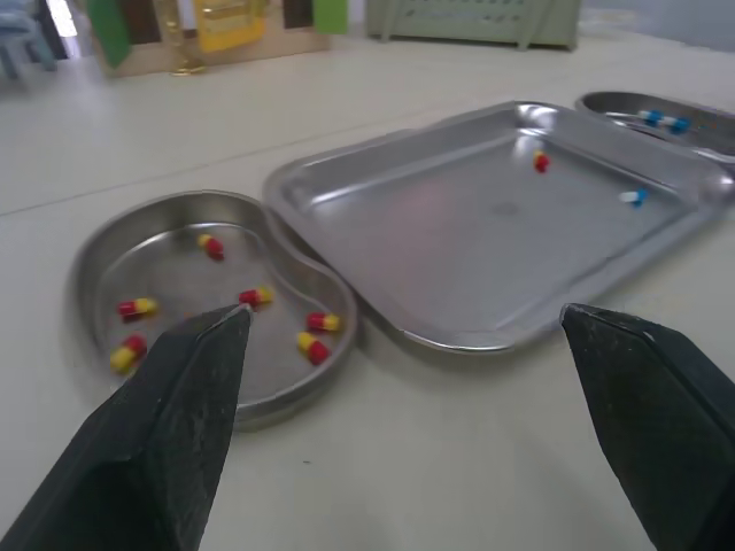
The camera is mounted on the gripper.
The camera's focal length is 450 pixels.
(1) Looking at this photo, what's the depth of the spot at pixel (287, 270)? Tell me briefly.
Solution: Measured from the camera, the spot at pixel (287, 270) is 237 mm away.
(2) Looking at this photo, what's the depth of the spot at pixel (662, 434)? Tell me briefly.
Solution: Measured from the camera, the spot at pixel (662, 434) is 70 mm away.
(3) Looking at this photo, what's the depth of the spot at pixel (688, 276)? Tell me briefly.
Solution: Measured from the camera, the spot at pixel (688, 276) is 258 mm away.
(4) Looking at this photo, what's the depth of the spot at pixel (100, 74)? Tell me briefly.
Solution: Measured from the camera, the spot at pixel (100, 74) is 512 mm away.
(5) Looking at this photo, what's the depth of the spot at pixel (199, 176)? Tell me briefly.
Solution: Measured from the camera, the spot at pixel (199, 176) is 328 mm away.
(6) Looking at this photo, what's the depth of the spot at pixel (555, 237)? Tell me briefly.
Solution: Measured from the camera, the spot at pixel (555, 237) is 285 mm away.
